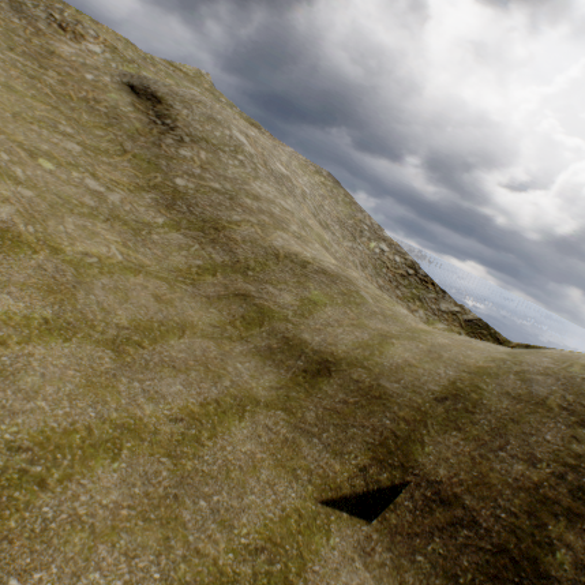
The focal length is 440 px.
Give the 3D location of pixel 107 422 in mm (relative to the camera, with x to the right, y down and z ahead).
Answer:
(-3520, 2402, 8800)

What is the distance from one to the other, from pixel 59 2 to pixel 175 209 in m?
33.0

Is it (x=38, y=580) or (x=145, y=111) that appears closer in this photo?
(x=38, y=580)

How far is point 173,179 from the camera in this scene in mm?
21057

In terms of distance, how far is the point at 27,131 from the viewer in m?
16.5

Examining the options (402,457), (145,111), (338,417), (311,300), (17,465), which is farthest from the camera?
(145,111)

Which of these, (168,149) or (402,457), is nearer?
(402,457)

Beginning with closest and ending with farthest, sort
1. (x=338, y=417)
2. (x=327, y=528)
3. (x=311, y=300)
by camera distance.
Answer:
(x=327, y=528) → (x=338, y=417) → (x=311, y=300)

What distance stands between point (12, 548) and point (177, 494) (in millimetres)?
2604

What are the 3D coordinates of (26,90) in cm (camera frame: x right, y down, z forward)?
(-1247, -953, 1984)

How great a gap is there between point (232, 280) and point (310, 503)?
8644 mm

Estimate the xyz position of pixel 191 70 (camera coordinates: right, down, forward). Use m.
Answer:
(-14.71, -32.56, 60.62)

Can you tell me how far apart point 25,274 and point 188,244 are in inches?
275

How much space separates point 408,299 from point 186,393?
1168 inches

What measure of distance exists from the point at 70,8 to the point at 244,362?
139 feet

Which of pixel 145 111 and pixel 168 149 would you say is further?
pixel 145 111

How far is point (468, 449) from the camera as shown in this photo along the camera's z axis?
10.9 m

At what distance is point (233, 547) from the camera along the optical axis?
26.3ft

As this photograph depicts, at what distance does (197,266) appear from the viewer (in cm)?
1622

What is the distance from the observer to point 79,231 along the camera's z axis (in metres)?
13.7

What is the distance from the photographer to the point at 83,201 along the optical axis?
50.5 ft

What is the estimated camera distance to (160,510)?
804cm

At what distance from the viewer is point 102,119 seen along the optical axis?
23.0 metres
